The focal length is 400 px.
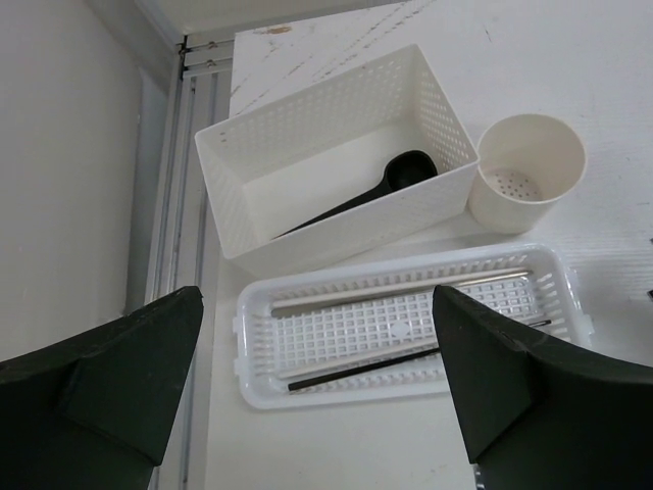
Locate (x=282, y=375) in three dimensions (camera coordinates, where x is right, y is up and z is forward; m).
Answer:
(-0.042, -0.111, 0.355)

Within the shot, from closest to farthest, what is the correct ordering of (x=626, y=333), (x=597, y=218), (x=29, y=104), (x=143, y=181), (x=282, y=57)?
(x=626, y=333) → (x=597, y=218) → (x=29, y=104) → (x=282, y=57) → (x=143, y=181)

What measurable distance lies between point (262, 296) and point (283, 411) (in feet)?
0.339

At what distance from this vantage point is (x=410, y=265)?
32.7 cm

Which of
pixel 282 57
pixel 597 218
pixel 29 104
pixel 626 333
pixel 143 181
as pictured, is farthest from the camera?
pixel 143 181

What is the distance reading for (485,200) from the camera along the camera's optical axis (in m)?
0.314

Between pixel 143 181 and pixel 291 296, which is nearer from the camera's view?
pixel 291 296

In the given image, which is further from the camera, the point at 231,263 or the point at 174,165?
the point at 174,165

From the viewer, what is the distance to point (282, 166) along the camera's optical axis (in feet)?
1.358

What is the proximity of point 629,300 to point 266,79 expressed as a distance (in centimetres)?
42.2

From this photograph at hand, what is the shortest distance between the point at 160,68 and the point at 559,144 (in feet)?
1.691

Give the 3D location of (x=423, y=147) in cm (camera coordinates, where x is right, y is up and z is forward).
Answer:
(9.4, 10.2, 39.5)

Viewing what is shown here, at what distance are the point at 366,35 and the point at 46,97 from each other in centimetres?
34.5

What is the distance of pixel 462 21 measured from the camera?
432 mm

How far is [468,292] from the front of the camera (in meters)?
0.347

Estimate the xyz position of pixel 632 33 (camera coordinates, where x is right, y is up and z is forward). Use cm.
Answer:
(29.8, 21.4, 39.0)

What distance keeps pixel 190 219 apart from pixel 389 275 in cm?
23.8

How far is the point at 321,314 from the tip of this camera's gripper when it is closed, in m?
0.221

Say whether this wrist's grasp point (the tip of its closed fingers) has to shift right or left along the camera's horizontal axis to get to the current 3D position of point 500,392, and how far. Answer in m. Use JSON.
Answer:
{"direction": "right", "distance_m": 0.044}

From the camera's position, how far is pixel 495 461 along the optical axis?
0.092 meters

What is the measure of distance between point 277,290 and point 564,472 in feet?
0.973

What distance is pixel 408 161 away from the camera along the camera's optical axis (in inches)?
14.56

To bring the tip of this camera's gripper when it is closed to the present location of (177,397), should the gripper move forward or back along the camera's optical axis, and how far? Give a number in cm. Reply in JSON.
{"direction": "back", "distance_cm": 2.5}

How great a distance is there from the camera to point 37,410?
0.067 m

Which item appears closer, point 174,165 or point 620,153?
point 620,153

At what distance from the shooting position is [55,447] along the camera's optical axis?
71mm

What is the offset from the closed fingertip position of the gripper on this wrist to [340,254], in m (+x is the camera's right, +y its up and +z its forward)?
(0.016, 0.013, 0.210)
